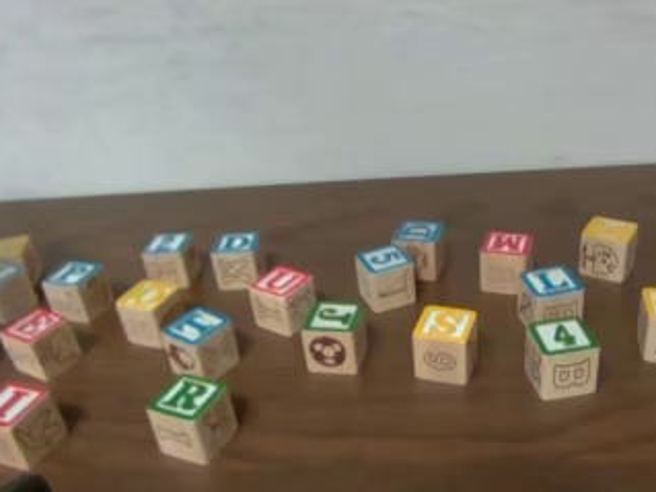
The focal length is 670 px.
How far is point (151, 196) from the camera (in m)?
0.632
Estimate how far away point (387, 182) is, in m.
0.614
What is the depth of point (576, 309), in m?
0.384
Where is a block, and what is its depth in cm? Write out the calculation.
Pixel: (192, 412)
Edges: (161, 451), (225, 387)
Span in pixels = √((225 - 161)² + (451 - 387)²) = 91 px
Physical span ≈ 4.7 cm
Distance from the camera = focal length × physical span / span in pixels = 670 × 4.7 / 91 = 34.6 cm
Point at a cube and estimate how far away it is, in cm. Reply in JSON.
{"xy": [17, 427], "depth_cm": 32.7}
